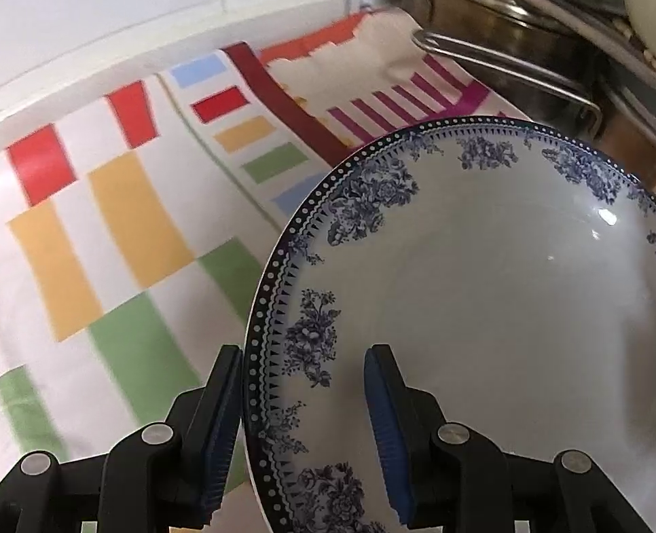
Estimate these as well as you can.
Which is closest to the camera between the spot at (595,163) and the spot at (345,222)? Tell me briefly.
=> Closer: the spot at (345,222)
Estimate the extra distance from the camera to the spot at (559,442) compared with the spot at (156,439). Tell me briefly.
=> Just about 5.1 cm.
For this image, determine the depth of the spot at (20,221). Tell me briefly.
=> 22.7 cm or so.
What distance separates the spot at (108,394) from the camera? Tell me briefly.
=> 18.1 cm from the camera.
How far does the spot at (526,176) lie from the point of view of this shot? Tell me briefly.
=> Maybe 16.1 cm.
